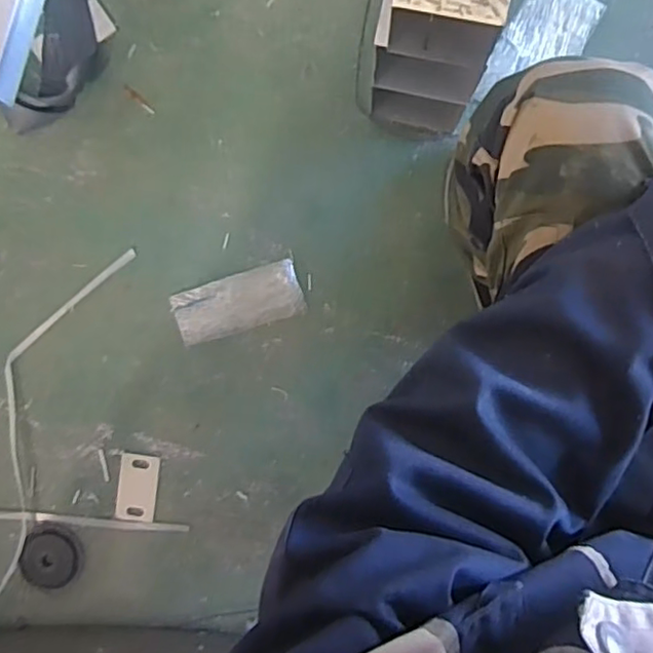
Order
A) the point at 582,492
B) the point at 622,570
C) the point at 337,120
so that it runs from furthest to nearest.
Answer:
the point at 337,120, the point at 582,492, the point at 622,570

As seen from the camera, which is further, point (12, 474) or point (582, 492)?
point (12, 474)

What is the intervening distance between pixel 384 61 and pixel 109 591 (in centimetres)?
77.8

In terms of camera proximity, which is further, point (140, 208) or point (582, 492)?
point (140, 208)

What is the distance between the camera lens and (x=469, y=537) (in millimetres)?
330

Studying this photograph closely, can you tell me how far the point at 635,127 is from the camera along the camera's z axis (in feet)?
1.297

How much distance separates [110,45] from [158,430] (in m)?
0.531

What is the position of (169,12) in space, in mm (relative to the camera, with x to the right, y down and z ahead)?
(-215, -431, 867)

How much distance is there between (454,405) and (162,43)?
728 millimetres

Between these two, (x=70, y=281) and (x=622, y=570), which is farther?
(x=70, y=281)

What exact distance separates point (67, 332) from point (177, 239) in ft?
0.653

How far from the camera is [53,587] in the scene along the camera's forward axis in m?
0.890

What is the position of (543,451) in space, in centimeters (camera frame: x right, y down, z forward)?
(12.9, 7.4, 38.2)

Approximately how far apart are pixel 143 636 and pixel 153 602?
49mm

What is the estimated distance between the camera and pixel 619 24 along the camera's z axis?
854mm

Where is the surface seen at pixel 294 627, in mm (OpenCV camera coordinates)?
(-14, 134, 287)

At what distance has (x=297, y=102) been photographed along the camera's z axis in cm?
86.0

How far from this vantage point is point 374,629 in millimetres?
270

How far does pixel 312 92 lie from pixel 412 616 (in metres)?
0.732

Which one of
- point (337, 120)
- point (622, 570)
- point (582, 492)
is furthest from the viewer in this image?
point (337, 120)

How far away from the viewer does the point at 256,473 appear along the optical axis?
872 millimetres

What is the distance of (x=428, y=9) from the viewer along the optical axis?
54.1 centimetres

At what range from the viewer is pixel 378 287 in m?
0.876
